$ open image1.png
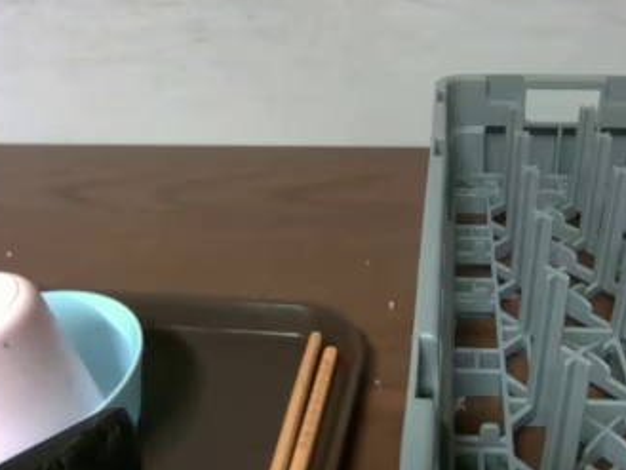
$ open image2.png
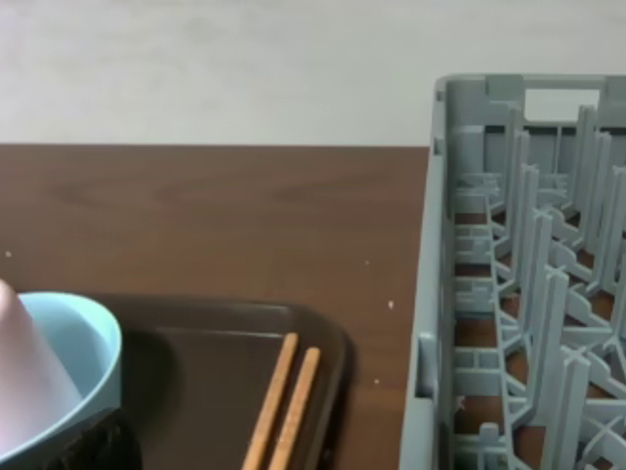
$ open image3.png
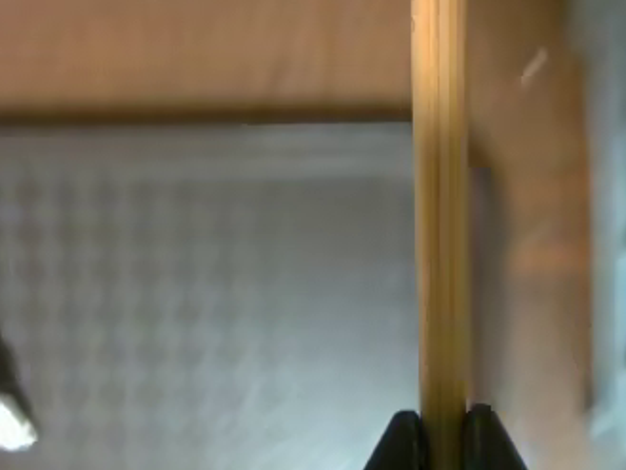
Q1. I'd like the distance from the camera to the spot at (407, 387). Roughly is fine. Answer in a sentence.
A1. Measured from the camera, the spot at (407, 387) is 26 cm away.

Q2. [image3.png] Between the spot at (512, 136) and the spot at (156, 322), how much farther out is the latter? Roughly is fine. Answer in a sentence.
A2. How much farther the spot at (156, 322) is than the spot at (512, 136) from the camera: 4 cm.

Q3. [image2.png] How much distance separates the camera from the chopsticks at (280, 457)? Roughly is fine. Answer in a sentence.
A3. Judging by eye, the chopsticks at (280, 457) are 29 cm from the camera.

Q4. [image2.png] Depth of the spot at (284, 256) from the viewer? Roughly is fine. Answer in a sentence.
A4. Relative to the camera, the spot at (284, 256) sits at a depth of 46 cm.

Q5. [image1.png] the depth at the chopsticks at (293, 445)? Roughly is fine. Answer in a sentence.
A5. The picture puts the chopsticks at (293, 445) at a depth of 30 cm.

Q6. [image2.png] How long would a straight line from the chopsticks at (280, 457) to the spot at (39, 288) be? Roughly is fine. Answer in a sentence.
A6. Between the chopsticks at (280, 457) and the spot at (39, 288), the distance is 24 cm.

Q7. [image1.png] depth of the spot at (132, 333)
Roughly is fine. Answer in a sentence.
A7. The camera is separated from the spot at (132, 333) by 32 cm.

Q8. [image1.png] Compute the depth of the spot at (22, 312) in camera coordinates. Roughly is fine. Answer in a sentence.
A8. The spot at (22, 312) is at a depth of 28 cm.

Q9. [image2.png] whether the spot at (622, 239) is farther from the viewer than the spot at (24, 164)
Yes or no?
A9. No

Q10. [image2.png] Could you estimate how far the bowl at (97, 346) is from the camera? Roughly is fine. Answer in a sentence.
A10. The distance from the camera to the bowl at (97, 346) is 33 cm.

